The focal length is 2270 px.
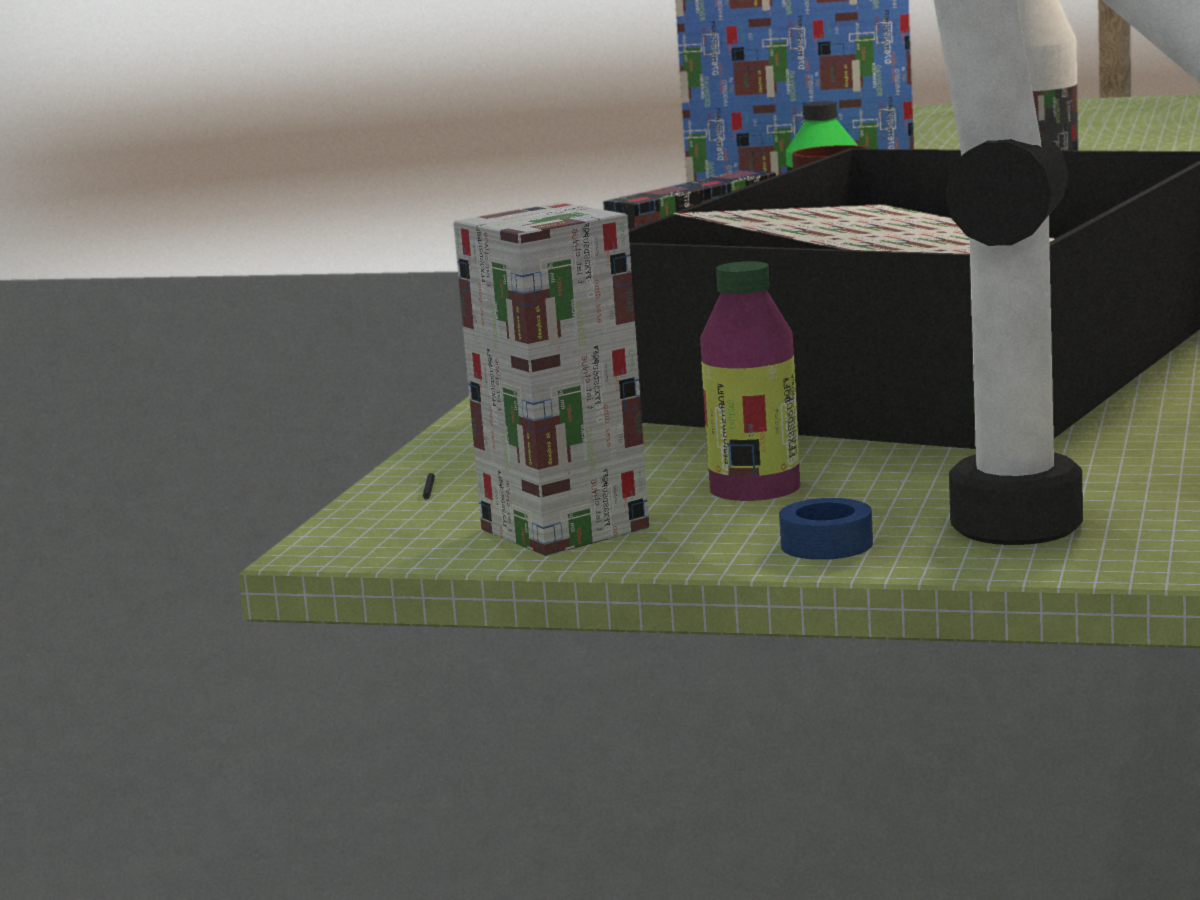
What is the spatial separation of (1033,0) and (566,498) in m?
0.801

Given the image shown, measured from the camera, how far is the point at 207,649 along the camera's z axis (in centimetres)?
357.0

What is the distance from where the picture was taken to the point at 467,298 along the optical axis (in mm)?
1252

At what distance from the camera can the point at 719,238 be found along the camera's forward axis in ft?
5.329

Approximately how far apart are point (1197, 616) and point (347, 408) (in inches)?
158.26

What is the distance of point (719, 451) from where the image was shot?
4.307 ft

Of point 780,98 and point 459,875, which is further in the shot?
point 459,875

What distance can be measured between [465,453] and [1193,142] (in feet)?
4.329

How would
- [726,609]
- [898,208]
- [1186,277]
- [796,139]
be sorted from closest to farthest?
[726,609], [1186,277], [898,208], [796,139]

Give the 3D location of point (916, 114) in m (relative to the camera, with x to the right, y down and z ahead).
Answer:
(0.404, -0.428, 2.892)

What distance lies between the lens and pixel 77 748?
3.209 meters

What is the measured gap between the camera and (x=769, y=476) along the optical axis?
51.51 inches

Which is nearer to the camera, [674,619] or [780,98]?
[674,619]

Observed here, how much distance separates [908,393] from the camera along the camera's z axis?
4.576 feet

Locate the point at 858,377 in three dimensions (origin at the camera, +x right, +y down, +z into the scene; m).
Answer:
(0.161, -0.045, 1.410)

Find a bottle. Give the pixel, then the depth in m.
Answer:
[749, 389], 1.294 m

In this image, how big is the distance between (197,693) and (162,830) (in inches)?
19.19

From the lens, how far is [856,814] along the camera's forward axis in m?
2.809
